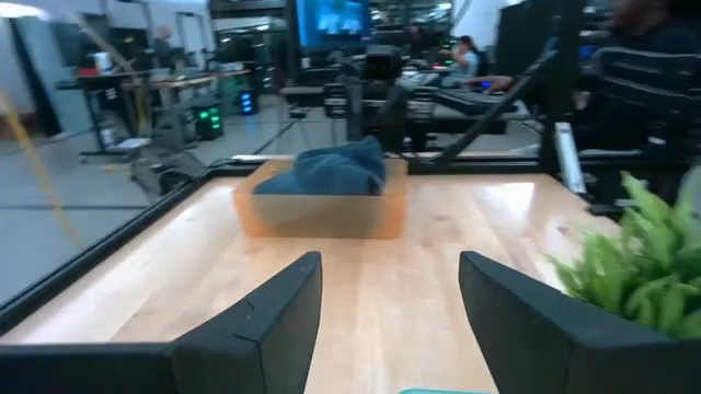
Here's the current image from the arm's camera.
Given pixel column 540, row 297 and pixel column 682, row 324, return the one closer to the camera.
pixel column 540, row 297

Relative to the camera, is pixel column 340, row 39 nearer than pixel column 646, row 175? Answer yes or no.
no

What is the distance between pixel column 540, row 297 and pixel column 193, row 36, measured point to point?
roughly 579.8cm

